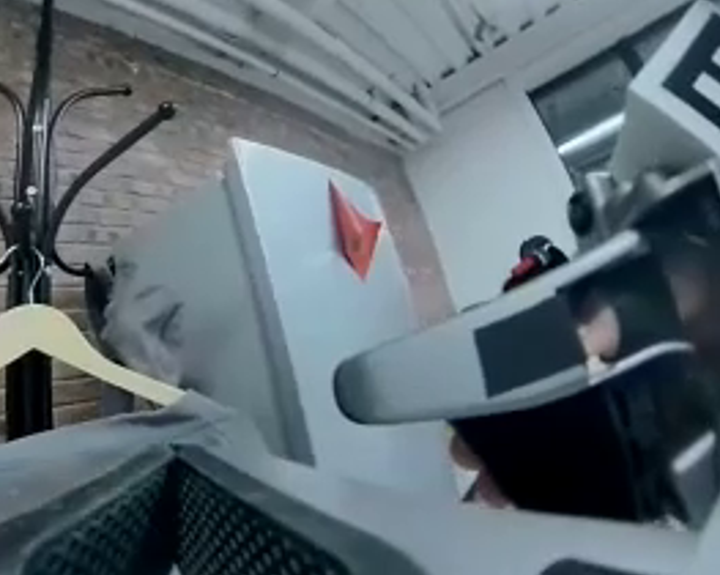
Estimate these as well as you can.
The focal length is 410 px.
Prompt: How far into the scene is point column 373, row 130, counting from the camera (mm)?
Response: About 3037 millimetres

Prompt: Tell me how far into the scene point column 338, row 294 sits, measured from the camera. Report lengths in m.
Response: About 0.720 metres

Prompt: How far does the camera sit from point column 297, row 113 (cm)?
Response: About 229.2 centimetres

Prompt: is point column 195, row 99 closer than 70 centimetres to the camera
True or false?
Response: False

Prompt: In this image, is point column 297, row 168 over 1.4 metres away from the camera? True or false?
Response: False

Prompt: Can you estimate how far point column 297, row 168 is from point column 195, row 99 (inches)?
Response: About 43.1 inches

